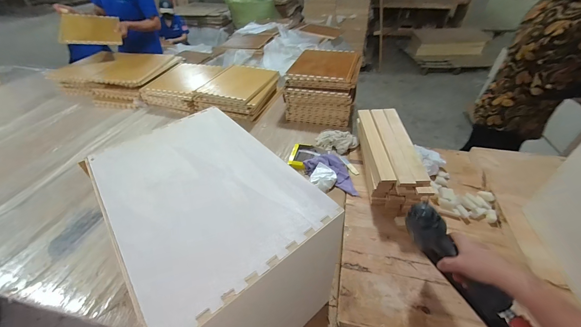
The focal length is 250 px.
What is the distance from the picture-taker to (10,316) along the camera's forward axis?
123.8 centimetres

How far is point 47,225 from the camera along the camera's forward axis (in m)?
0.748

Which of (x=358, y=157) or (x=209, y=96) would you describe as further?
(x=209, y=96)

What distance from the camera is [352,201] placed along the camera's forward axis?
2.571 ft

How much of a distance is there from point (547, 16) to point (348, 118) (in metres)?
0.742

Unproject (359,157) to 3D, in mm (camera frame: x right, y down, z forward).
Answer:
(258, -24, 937)

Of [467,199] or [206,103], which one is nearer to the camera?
[467,199]

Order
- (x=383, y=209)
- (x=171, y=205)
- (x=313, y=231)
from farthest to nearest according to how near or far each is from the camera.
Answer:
1. (x=383, y=209)
2. (x=171, y=205)
3. (x=313, y=231)

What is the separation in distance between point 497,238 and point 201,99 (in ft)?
3.802

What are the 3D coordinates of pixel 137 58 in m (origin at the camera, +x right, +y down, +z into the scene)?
(-0.981, -0.675, 1.616)

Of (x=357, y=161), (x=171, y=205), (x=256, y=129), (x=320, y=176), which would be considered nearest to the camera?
(x=171, y=205)

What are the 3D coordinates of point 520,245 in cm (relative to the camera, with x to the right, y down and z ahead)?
(56.7, 20.3, 62.1)

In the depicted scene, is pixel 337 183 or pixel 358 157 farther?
pixel 358 157

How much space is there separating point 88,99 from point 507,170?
74.58 inches

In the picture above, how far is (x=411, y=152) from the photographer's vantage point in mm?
726

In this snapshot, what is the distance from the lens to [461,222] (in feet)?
2.368

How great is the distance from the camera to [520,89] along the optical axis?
1.018 metres

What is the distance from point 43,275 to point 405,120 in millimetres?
2652

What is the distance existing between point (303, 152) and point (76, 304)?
759 millimetres

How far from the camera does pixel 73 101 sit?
4.363ft

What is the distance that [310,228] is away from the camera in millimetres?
330

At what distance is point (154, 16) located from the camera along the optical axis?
1.613 metres

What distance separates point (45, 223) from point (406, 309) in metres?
1.019
